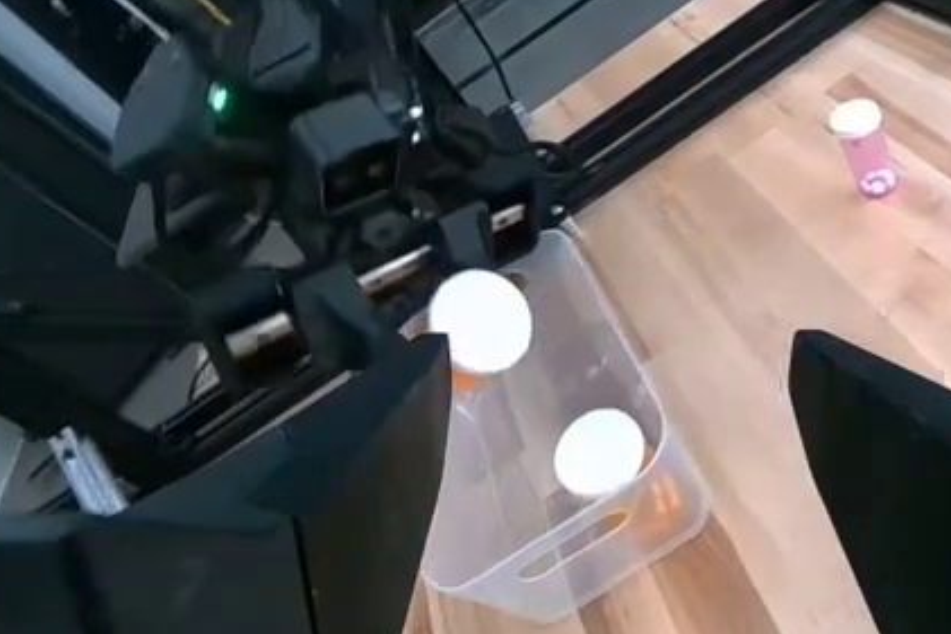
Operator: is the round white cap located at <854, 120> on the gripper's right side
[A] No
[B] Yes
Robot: [B]
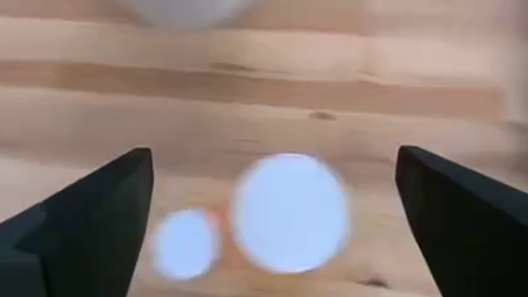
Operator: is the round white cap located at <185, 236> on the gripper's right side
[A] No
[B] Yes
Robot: [A]
